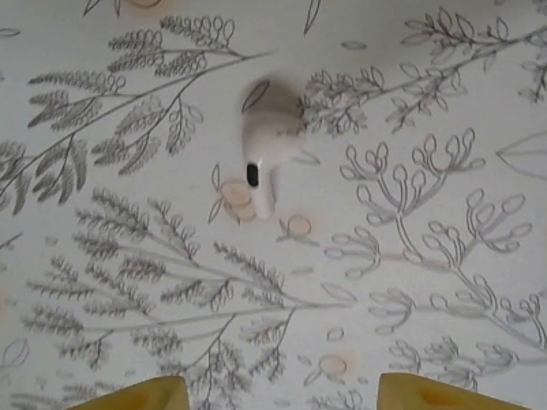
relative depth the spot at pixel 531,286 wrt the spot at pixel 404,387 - 68 mm.
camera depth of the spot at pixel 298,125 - 132 mm.
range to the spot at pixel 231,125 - 144 mm.
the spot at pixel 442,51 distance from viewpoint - 124 mm.
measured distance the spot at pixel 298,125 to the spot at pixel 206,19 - 35 mm.
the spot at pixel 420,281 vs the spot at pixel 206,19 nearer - The spot at pixel 206,19.
